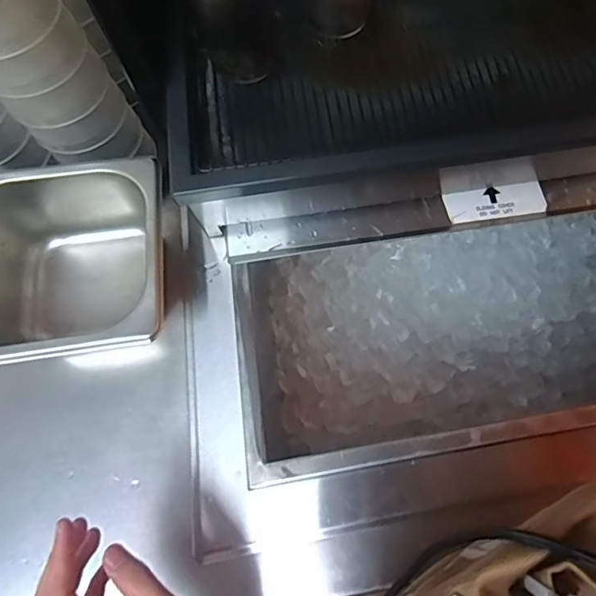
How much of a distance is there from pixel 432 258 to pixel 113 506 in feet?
1.66

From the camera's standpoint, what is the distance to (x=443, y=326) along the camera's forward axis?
776 millimetres

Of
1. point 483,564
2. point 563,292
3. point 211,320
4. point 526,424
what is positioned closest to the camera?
point 483,564

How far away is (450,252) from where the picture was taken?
74.9cm

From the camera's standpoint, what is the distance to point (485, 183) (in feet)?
1.65

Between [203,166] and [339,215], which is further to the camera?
[339,215]

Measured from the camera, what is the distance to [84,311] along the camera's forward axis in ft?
1.72

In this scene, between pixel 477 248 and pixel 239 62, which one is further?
pixel 477 248

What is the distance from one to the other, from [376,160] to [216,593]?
37.9 cm

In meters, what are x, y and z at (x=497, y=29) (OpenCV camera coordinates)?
(0.214, -0.288, 0.492)

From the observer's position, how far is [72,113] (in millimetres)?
446

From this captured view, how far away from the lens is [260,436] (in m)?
0.47

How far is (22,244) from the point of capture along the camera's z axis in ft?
1.69

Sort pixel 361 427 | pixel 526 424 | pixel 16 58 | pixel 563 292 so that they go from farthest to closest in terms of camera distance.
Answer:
pixel 563 292, pixel 361 427, pixel 526 424, pixel 16 58

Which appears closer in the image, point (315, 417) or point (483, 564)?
point (483, 564)

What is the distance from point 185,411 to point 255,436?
0.230 ft

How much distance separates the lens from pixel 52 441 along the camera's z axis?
0.50 meters

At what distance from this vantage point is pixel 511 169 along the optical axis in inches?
19.65

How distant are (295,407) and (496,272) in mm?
342

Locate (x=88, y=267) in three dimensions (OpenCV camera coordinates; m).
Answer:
(-0.200, -0.036, 0.535)

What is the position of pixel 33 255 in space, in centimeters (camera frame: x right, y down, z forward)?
(-24.5, -4.7, 52.1)

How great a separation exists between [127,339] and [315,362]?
31.5cm

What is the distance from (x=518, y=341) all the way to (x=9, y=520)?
2.011 feet
